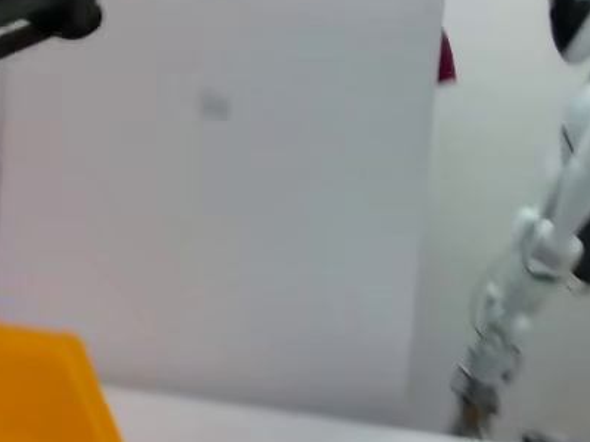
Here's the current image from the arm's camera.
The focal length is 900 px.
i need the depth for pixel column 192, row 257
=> 0.837 m
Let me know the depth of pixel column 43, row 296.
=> 0.854 m
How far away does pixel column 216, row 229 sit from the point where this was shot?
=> 0.833 m
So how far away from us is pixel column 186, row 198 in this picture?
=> 0.834 m
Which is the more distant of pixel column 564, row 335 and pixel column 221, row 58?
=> pixel column 564, row 335
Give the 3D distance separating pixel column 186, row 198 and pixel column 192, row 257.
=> 0.055 m
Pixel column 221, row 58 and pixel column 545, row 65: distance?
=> 1.758 m
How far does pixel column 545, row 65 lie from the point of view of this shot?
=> 2.391 m
